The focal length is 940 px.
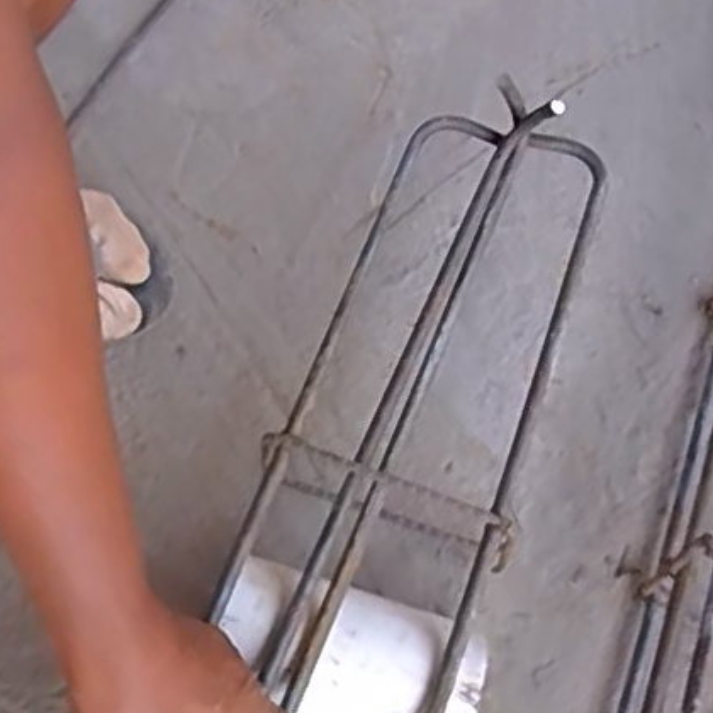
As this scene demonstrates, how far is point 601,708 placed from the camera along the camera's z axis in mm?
603

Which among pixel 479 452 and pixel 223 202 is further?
pixel 223 202

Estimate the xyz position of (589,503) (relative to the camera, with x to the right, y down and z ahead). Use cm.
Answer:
(15.8, 9.8, 66.0)

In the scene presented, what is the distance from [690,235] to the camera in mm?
744

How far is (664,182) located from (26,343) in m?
0.59

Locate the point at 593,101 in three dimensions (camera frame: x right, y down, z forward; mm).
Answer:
(204, -221, 802)

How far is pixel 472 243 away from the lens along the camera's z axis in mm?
612

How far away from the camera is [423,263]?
2.382ft

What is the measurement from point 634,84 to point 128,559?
24.56 inches

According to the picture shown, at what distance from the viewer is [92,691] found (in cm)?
40.5

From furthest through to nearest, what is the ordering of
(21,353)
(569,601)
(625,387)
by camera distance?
(625,387) → (569,601) → (21,353)

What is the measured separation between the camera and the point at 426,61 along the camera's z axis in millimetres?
820

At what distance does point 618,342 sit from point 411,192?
0.649 ft

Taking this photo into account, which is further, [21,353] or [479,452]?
[479,452]

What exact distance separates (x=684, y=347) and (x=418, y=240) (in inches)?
8.37

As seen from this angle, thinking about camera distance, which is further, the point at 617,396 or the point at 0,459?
the point at 617,396

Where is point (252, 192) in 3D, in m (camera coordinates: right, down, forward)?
(-0.085, -0.134, 0.756)

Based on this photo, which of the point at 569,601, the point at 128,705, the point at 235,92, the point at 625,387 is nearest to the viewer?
the point at 128,705

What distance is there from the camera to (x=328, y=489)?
634mm

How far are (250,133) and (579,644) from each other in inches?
18.23

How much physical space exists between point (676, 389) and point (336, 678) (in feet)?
1.06

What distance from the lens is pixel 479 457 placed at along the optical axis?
671 millimetres

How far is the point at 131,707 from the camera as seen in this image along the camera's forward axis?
408mm
